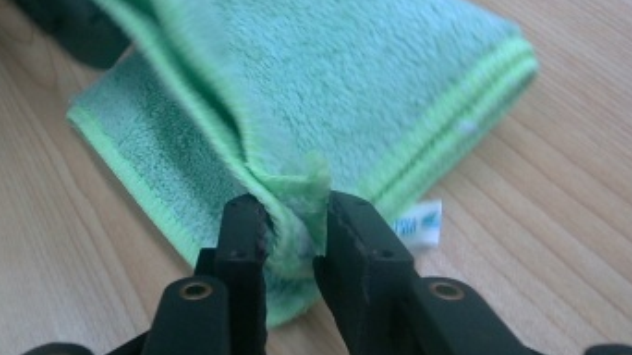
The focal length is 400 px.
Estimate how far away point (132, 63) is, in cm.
17.0
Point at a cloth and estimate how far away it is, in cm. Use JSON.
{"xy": [350, 84], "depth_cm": 13.8}
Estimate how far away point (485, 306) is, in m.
0.065
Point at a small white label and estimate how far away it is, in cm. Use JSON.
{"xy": [420, 224], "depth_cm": 11.6}
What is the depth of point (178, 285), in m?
0.071
